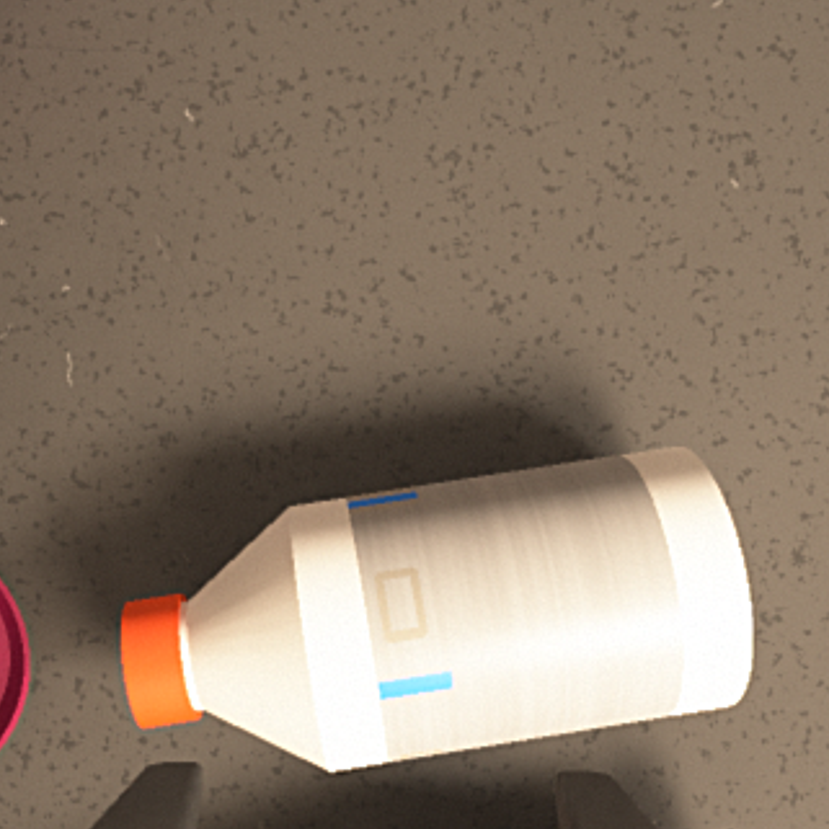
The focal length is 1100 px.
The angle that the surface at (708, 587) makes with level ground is 4°.
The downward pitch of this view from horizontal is 85°.
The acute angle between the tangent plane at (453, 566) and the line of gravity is 62°.
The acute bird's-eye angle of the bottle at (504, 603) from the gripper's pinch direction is 10°.
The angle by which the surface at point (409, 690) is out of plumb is 72°.
